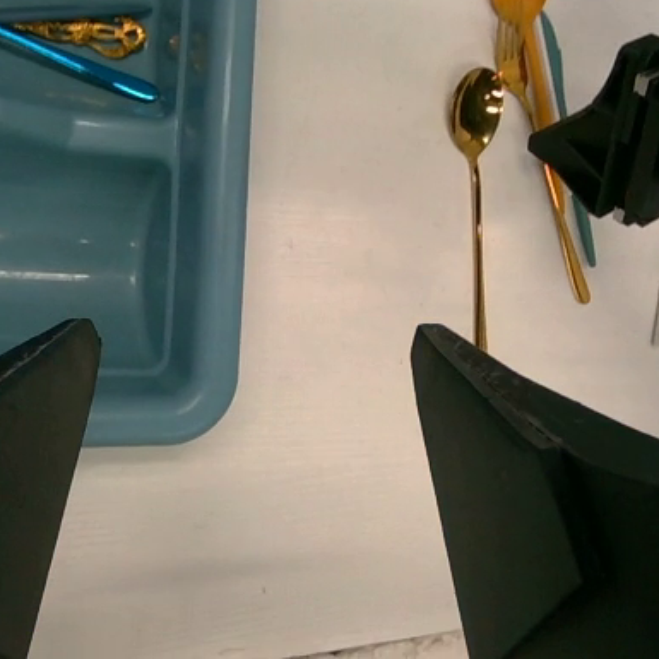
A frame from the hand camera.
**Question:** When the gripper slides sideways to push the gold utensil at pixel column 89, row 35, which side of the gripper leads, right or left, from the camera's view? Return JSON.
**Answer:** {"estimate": "left"}

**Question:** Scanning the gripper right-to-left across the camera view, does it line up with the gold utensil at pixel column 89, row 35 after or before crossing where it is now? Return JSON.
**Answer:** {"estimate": "after"}

